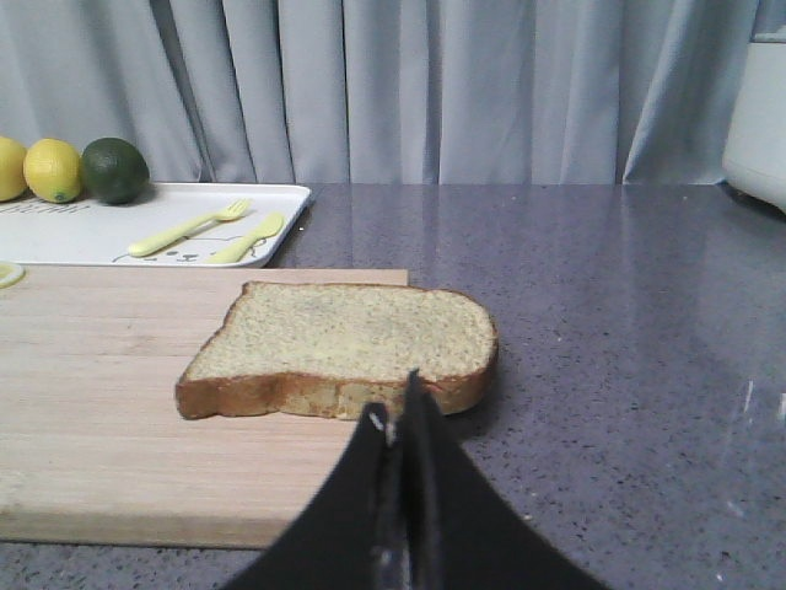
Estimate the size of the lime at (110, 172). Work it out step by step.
True size ≈ 6.5 cm
Edge pixels: (91, 192), (135, 147)
Apparent size = sqrt((135 - 91)^2 + (192 - 147)^2) = 63 px
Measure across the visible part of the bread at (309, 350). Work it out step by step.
True size ≈ 14.0 cm
Edge pixels: (200, 350), (496, 350)
Apparent size = 496 - 200 = 296 px
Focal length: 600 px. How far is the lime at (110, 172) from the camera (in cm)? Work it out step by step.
Depth = focal length * true size / apparent size = 600 * 6.5 / 63 = 61.9 cm
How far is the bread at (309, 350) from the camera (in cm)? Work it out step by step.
Depth = focal length * true size / apparent size = 600 * 14.0 / 296 = 28.4 cm
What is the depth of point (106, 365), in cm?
30.7
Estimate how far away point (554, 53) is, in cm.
70.8
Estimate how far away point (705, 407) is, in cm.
30.1
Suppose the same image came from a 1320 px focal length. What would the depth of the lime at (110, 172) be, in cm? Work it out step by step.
Depth = focal length * true size / apparent size = 1320 * 6.5 / 63 = 136.2 cm
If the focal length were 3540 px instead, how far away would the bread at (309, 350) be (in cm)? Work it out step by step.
Depth = focal length * true size / apparent size = 3540 * 14.0 / 296 = 167.4 cm
